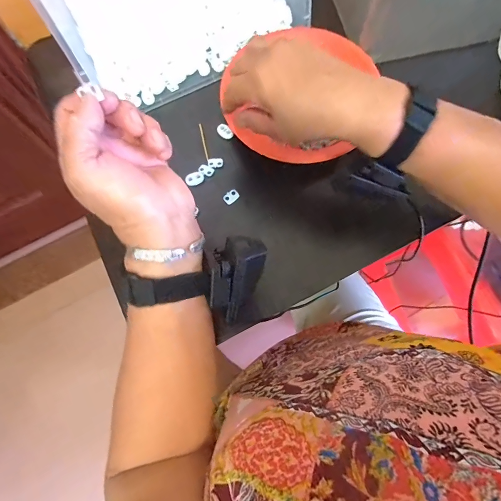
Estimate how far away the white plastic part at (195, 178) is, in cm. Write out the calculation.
Edge pixels: (184, 179), (204, 179)
True size ≈ 2.4 cm
Apparent size = 204 - 184 = 20 px
Focal length ≈ 320 px
Depth = focal length · true size / apparent size = 320 · 2.4 / 20 = 38.4 cm
